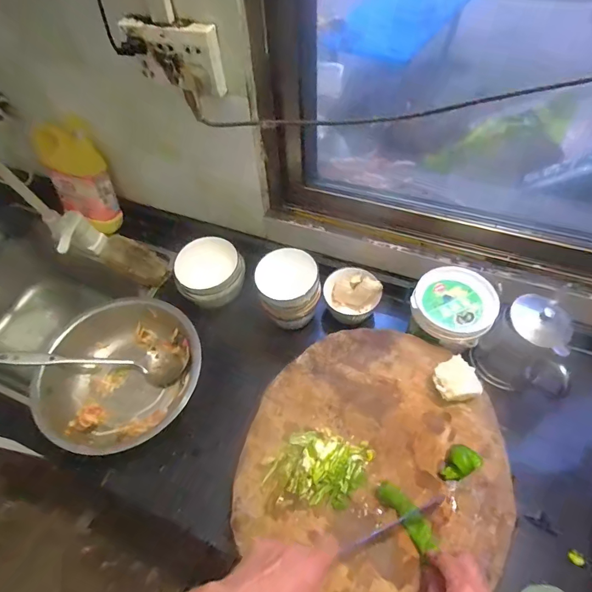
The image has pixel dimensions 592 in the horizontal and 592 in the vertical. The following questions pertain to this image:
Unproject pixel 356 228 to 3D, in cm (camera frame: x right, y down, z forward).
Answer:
(12.1, -13.2, 76.9)

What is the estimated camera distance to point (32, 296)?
3.407 feet

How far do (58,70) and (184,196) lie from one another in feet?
1.51

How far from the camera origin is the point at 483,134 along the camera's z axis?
925 millimetres

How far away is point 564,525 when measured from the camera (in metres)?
0.53

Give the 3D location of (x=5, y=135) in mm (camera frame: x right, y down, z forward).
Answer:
(-686, -376, 893)

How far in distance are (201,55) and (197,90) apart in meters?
0.04

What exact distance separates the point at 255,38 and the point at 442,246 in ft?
1.45

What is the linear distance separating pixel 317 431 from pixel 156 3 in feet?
2.06

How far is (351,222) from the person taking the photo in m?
0.77

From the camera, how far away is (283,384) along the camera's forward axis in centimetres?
59.4

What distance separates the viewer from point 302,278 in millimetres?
641

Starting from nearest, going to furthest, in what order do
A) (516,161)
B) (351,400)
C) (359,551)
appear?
(359,551)
(351,400)
(516,161)

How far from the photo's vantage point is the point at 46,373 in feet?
2.10

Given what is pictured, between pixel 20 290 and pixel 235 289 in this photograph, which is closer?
pixel 235 289

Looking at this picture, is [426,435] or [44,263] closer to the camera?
[426,435]

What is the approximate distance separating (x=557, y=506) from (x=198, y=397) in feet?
1.96

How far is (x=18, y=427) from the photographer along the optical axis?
0.72 metres

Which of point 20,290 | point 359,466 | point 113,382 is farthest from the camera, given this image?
point 20,290

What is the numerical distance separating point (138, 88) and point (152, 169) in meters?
0.21

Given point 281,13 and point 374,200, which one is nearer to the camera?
point 281,13

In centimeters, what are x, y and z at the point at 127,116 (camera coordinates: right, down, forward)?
(-43.1, -45.7, 98.2)

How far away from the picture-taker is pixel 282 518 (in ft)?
1.59
